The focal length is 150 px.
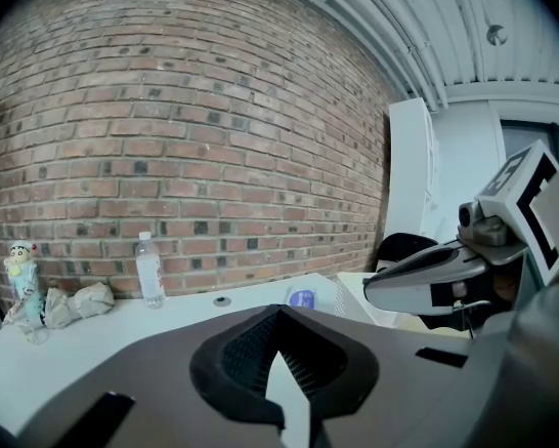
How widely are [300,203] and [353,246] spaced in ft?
1.655

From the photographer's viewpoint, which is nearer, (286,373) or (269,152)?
(286,373)

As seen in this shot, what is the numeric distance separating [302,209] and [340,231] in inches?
11.69

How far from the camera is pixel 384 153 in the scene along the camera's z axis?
3.185 feet

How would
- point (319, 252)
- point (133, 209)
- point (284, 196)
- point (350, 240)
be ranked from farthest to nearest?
point (350, 240) → point (319, 252) → point (284, 196) → point (133, 209)

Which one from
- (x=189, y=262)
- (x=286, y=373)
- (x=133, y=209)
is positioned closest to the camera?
(x=286, y=373)

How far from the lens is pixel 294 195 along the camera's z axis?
61.2 centimetres

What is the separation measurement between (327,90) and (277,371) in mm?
1061

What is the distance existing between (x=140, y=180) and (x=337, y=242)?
86.5 cm

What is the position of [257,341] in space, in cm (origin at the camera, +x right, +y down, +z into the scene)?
(-1.2, 6.4, 7.1)

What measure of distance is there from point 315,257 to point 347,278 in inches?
12.88

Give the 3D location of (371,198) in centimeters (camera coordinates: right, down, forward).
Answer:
(59.8, -17.1, 92.8)

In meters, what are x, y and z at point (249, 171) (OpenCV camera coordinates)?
(-0.101, -0.177, 0.504)

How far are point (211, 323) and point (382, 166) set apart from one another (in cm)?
127.3

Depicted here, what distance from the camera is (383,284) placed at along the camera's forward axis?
0.359 ft

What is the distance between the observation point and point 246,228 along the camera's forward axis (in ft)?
1.735

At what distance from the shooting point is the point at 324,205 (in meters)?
0.707

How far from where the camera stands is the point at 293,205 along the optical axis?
2.023ft

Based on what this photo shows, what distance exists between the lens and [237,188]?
0.491m

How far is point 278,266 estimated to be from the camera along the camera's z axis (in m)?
0.624

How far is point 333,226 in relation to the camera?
762mm

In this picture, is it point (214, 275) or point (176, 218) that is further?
point (214, 275)
